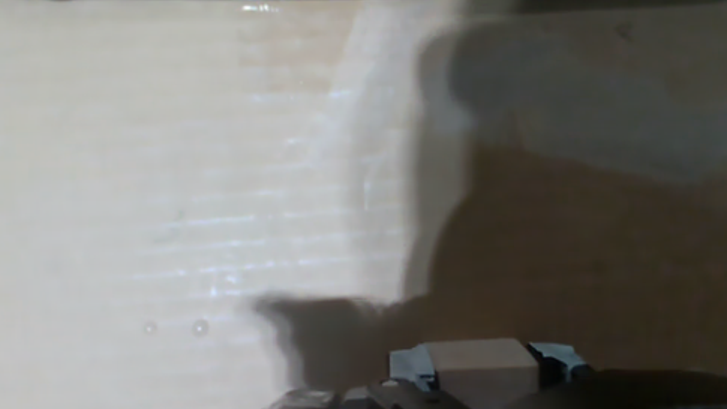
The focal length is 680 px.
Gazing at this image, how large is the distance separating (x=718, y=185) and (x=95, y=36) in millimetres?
204

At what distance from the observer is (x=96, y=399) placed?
218 millimetres

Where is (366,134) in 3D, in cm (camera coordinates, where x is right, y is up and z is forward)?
(0.1, 2.2, 21.6)

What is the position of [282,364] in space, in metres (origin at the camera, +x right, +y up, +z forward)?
(-0.026, -0.052, 0.220)

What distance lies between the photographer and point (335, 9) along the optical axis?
8.41 inches

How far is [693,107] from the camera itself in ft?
0.719

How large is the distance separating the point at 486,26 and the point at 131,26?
111 mm

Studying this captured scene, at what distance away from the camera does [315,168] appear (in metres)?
0.216

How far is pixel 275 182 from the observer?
0.709ft

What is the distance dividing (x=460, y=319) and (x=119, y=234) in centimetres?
11.3

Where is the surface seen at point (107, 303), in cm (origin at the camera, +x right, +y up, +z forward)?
(-8.2, -3.2, 21.7)

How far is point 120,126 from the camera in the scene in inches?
8.42

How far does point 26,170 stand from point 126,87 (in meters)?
0.041

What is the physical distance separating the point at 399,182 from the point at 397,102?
0.083 ft

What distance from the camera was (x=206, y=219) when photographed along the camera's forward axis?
216 millimetres

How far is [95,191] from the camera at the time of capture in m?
0.215

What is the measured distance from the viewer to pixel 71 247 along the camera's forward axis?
0.215 meters
